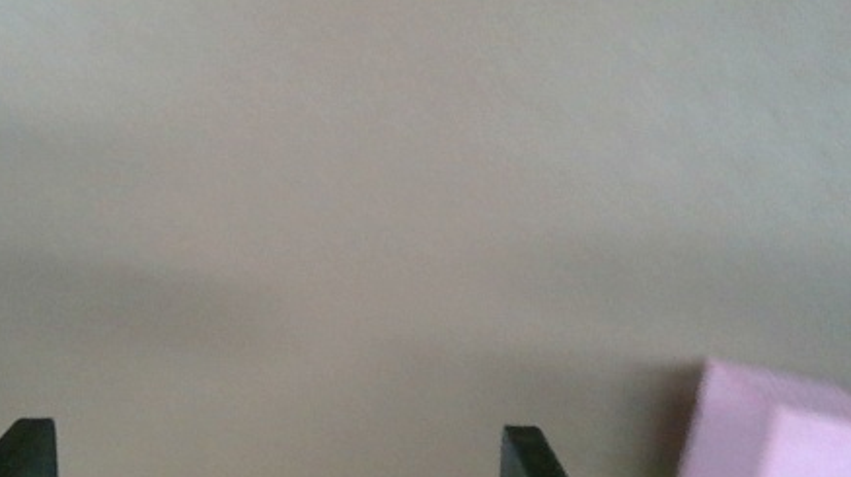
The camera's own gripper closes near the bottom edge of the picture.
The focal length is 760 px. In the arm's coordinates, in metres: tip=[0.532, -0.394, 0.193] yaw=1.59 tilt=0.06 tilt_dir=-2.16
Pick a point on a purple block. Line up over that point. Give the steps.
Purple block: pixel (803, 472)
Going straight down, the gripper lands at: (326, 285)
Offset right in the picture ≈ 0.188 m
Offset up in the picture ≈ -0.063 m
Picture right, in the arm's axes = (cos(yaw), sin(yaw)) = (cos(1.59), sin(1.59)) = (-0.019, 1.000)
Picture up, in the arm's axes = (-sin(yaw), cos(yaw)) = (-1.000, -0.019)
Move = offset right · picture right + offset up · picture up = 0.188 · (-0.019, 1.000) + (-0.063) · (-1.000, -0.019) = (0.059, 0.189) m
Goal = tip + move = (0.532, -0.394) + (0.059, 0.189) = (0.591, -0.205) m
Distance to move = √(0.059² + 0.189²) = 0.198 m
Lined up before the move (within 0.02 m)? 0.198 ≥ 0.02, so no
